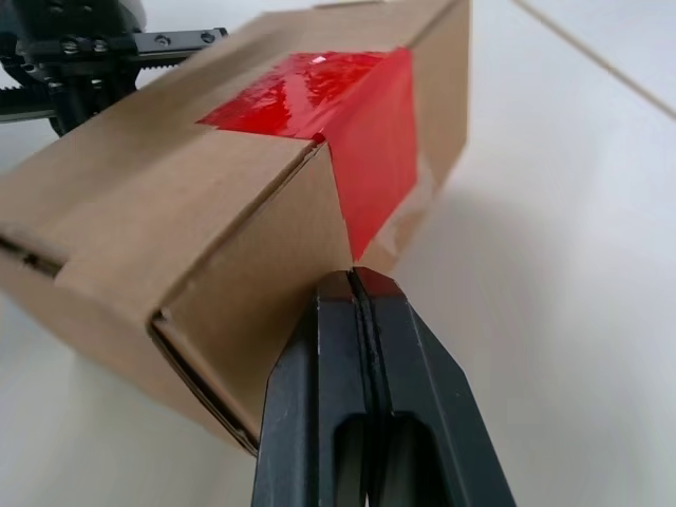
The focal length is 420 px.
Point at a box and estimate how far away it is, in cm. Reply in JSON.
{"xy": [170, 238], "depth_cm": 7.2}
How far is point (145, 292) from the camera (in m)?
0.064
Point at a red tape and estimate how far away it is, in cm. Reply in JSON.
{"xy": [349, 99], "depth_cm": 9.2}
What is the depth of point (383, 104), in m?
0.101
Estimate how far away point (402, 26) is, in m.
0.114
